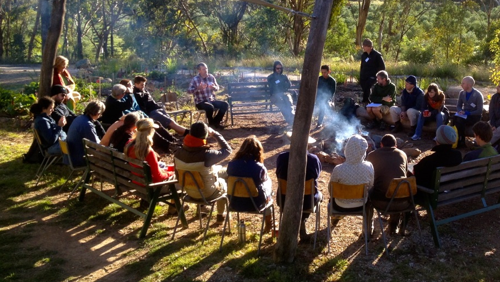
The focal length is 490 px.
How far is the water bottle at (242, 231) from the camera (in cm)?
440.2
